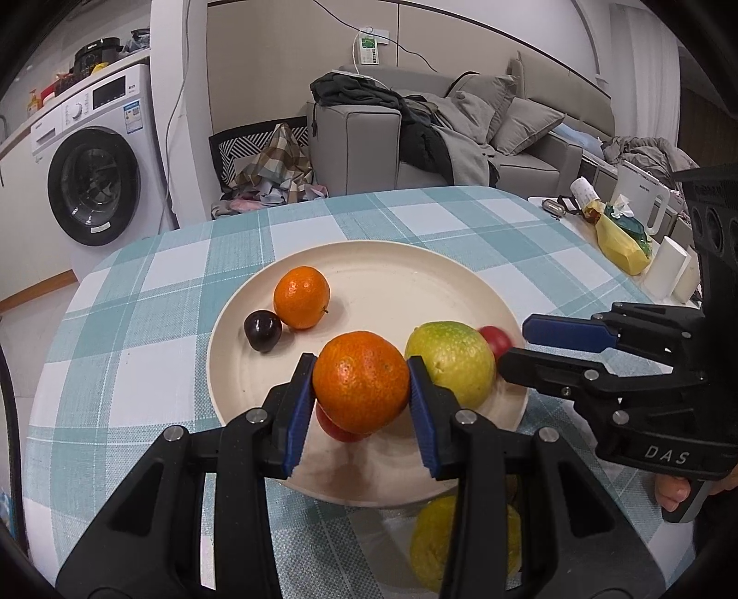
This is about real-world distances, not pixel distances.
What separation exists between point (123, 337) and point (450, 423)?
0.836 feet

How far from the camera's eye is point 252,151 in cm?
129.6

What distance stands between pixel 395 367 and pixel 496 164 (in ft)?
3.848

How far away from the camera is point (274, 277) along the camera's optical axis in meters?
0.209

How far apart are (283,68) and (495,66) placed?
1380 mm

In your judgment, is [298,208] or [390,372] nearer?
[390,372]

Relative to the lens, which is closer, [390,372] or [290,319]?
[390,372]

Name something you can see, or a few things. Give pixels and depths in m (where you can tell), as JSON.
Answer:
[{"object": "kettle", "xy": [646, 198]}, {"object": "cream plate", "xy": [415, 277], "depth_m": 0.232}, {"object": "checked tablecloth", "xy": [139, 323], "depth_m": 0.193}, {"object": "dark plum", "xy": [262, 330], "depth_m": 0.167}, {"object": "sofa", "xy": [520, 170], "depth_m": 1.039}, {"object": "washing machine", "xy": [88, 175]}]

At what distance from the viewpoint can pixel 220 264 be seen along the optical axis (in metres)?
0.260

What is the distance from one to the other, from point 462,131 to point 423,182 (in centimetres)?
35.2

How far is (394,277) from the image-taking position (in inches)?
9.21

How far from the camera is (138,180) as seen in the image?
722 mm

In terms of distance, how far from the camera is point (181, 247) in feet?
0.937

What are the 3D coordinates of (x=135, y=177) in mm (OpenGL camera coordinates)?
(-792, 390, -702)

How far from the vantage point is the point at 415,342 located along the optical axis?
0.457 feet

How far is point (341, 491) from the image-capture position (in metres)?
0.103

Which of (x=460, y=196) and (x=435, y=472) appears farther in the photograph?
(x=460, y=196)

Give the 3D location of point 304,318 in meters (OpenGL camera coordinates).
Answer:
(-0.036, -0.019, -0.179)
